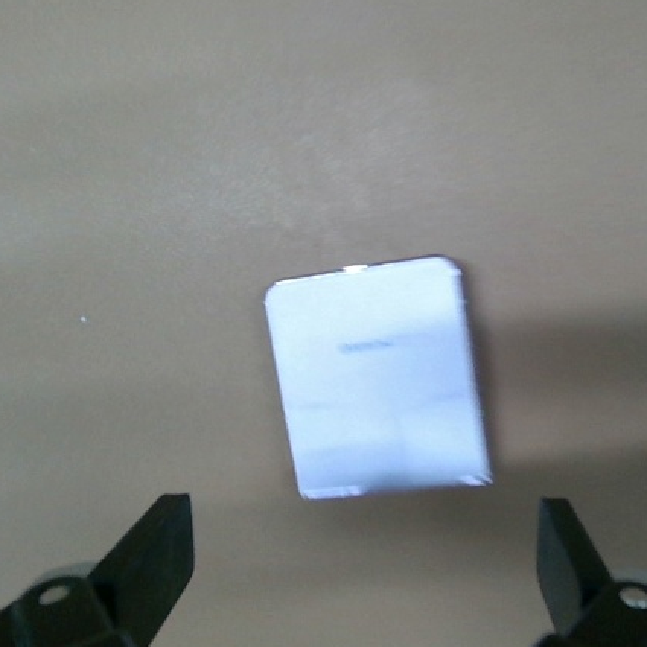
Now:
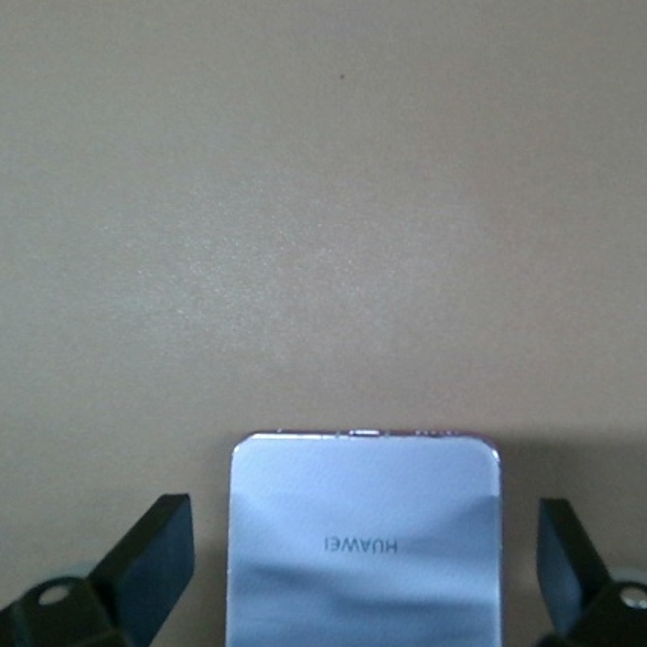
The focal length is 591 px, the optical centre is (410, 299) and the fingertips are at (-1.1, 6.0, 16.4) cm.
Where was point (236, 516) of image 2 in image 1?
[277, 341]
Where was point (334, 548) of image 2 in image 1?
[347, 352]
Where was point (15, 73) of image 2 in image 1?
[47, 42]
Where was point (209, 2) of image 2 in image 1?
out of view
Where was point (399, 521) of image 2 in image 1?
[389, 325]
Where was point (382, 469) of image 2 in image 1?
[370, 291]
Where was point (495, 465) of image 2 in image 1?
[454, 275]
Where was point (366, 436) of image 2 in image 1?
[356, 269]
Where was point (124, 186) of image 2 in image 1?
[147, 116]
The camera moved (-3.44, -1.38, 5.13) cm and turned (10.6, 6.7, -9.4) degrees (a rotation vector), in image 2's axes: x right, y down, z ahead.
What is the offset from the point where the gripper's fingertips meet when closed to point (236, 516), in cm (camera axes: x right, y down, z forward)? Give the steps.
Match in image 1: (277, 341)
Lens distortion: small
Corrected for the turn = (277, 341) rotated by (-10.6, -6.7, 9.4) degrees = (183, 427)
Shift in y = 427 - 516 = -89 px
Pixels from centre = 427 - 299 = 128 px
Depth = (focal length * move down - pixels from centre * move ahead) / shift = (591 * (-1.38) - 128 * 5.13) / (-89) = (-815.58 - 656.64) / (-89) = -1472.22 / (-89) = 16.5 cm
Right of the camera = (x - centre x) * depth / focal length = (236 - 410) * 16.5 / 591 = -4.9 cm
Down from the camera = (y - centre y) * depth / focal length = (516 - 299) * 16.5 / 591 = 6.1 cm
Offset = (right, down, depth) - fingertips = (-4.9, 6.1, 16.5) - (-1.1, 6.0, 16.4) = (-3.8, 0.1, 0.1) cm
Would the fingertips close on that exact spot? maybe
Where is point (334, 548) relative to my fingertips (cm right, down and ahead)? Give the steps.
Match in image 1: (347, 352)
Lens distortion: small
Corrected for the turn = (347, 352) rotated by (-10.6, -6.7, 9.4) degrees = (255, 450)
Shift in y = 450 - 548 = -98 px
Pixels from centre = 450 - 299 = 151 px
Depth = (focal length * move down - pixels from centre * move ahead) / shift = (591 * (-1.38) - 151 * 5.13) / (-98) = (-815.58 - 774.63) / (-98) = -1590.21 / (-98) = 16.2 cm
Right of the camera = (x - centre x) * depth / focal length = (334 - 410) * 16.2 / 591 = -2.1 cm
Down from the camera = (y - centre y) * depth / focal length = (548 - 299) * 16.2 / 591 = 6.8 cm
Offset = (right, down, depth) - fingertips = (-2.1, 6.8, 16.2) - (-1.1, 6.0, 16.4) = (-1.0, 0.8, -0.2) cm
Would the fingertips close on that exact spot? yes
